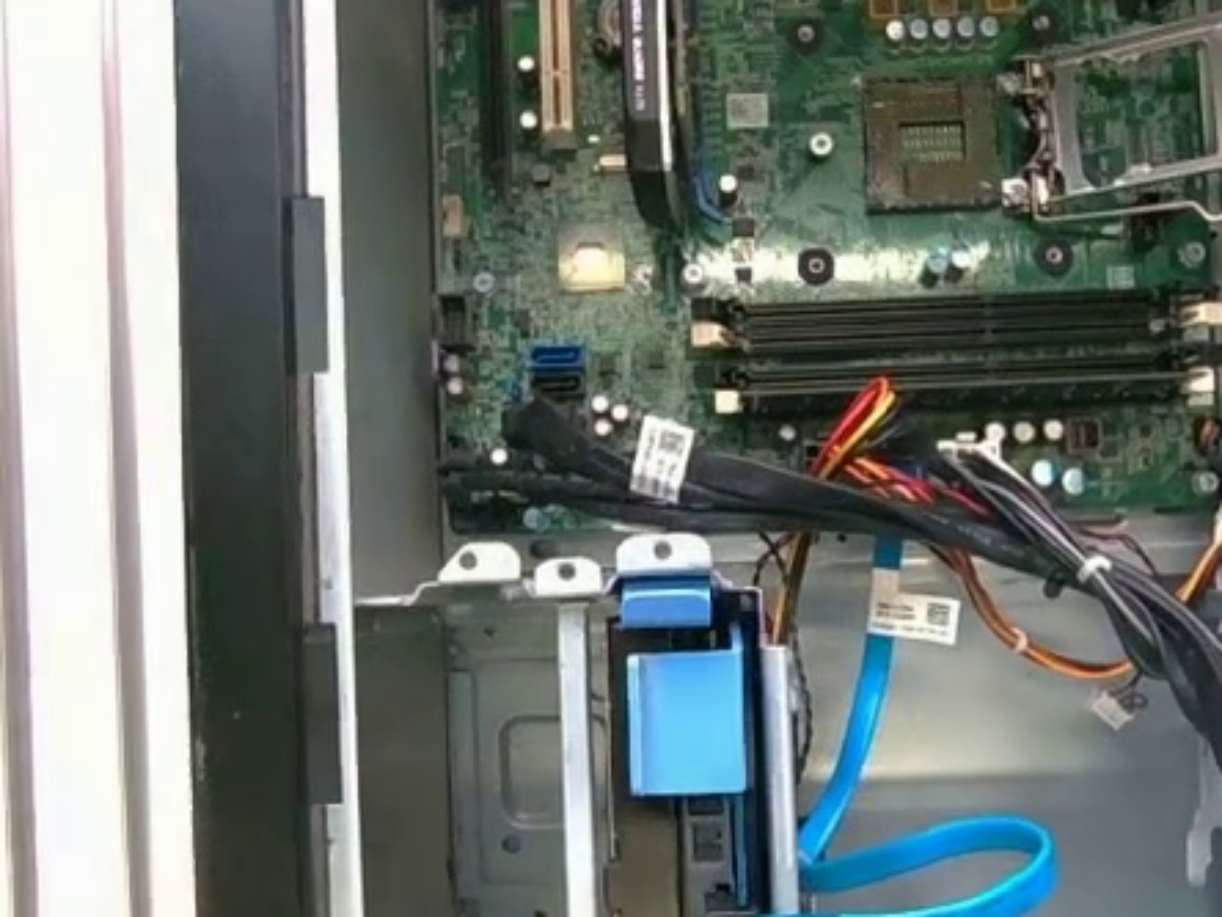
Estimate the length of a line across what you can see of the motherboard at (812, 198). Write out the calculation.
Real size ≈ 23.6 cm
Edges: (438, 198), (1195, 198)
Size in pixels = 1195 - 438 = 757 px
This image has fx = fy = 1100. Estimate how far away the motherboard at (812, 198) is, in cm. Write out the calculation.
Distance = focal length * real size / size in pixels = 1100 * 23.6 / 757 = 34.3 cm
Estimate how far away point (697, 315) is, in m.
0.328
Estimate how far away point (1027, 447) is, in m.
0.339
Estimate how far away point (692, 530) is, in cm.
28.8
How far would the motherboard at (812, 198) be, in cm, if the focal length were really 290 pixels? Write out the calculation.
Distance = focal length * real size / size in pixels = 290 * 23.6 / 757 = 9.0 cm
